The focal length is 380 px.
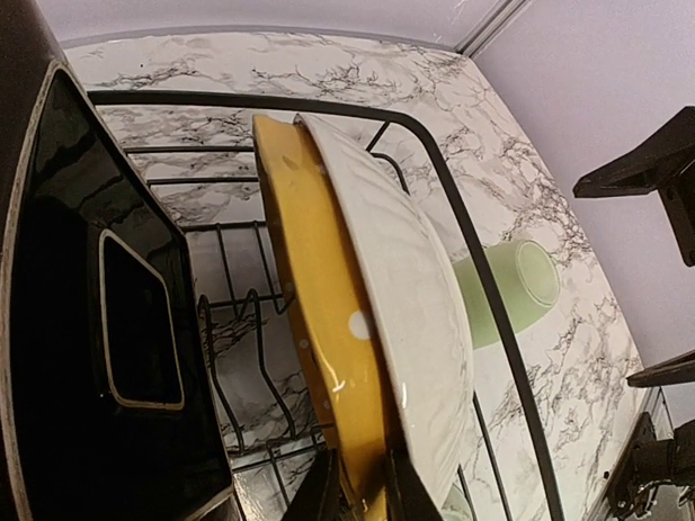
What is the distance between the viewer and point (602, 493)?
0.35m

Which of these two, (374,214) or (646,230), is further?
(646,230)

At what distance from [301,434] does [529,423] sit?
15.1cm

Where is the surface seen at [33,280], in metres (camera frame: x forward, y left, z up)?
(0.066, 0.071, -0.004)

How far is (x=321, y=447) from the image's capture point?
23.3 cm

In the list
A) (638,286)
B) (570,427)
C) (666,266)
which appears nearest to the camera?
(570,427)

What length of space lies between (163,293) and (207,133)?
7.90 inches

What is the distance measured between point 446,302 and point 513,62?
0.69m

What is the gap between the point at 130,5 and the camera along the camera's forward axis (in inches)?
11.81

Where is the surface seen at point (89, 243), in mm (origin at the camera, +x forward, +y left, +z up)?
(97, 78, 5)

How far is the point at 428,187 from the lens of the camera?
406mm

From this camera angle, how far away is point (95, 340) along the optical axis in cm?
8.8

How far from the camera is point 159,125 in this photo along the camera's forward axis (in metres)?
0.29

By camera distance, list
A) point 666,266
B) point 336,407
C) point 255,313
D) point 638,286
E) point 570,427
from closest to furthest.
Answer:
1. point 336,407
2. point 255,313
3. point 570,427
4. point 666,266
5. point 638,286

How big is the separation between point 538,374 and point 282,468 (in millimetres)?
298

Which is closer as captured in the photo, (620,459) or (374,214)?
(374,214)

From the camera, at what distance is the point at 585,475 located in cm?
35.0

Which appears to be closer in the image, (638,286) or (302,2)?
(302,2)

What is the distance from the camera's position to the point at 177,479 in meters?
0.11

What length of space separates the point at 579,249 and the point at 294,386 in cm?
50.7

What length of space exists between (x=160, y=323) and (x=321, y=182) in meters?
0.09

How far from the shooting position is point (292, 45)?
0.41m

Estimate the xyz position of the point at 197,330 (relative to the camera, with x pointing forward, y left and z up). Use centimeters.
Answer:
(18.7, 7.9, -3.6)
